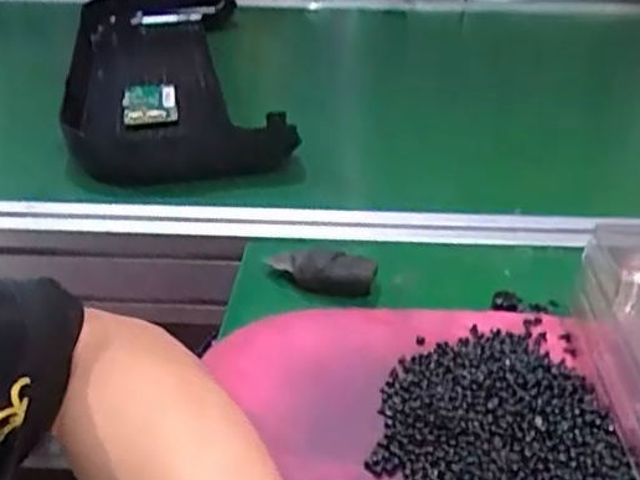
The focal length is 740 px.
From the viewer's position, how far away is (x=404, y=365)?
38.2 centimetres

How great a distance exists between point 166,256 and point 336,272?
0.159 meters

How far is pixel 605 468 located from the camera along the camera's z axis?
0.318 metres

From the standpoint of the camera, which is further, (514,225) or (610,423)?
(514,225)

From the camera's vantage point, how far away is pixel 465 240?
517mm

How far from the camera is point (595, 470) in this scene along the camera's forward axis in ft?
1.040

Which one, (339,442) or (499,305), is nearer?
(339,442)

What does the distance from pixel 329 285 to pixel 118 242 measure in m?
0.189

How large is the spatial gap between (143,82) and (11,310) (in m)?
0.506

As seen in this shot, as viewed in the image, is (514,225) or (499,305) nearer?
(499,305)

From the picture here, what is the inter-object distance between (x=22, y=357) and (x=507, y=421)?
0.700ft

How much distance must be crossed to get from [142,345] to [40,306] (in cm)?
4.7

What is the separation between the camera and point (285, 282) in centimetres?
46.8

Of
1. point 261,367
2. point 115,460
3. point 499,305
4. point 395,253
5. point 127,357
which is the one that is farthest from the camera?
point 395,253

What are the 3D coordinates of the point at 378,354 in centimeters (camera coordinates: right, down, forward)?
(3.2, 6.1, 39.3)

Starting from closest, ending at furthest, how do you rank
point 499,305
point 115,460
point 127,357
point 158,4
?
1. point 115,460
2. point 127,357
3. point 499,305
4. point 158,4

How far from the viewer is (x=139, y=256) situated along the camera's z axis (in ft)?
1.819

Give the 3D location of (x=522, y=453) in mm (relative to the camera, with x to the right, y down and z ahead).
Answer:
(90, 95, 325)

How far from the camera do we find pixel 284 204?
1.848ft

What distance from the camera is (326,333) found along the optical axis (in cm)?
41.2

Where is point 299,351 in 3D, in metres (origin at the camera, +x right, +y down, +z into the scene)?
(-0.011, 0.060, 0.399)

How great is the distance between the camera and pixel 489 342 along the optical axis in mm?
390

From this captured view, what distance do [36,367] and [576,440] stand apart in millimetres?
238
